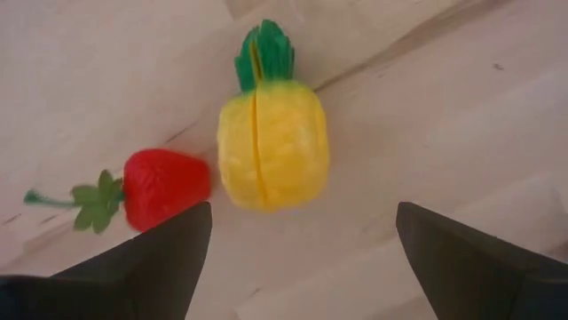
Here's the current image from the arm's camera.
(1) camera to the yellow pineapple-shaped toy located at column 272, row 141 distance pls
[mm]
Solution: 107 mm
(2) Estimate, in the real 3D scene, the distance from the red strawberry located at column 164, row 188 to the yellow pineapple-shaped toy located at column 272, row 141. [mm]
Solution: 57 mm
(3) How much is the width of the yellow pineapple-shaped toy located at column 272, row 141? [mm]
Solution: 43 mm
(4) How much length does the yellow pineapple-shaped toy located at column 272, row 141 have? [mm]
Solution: 81 mm
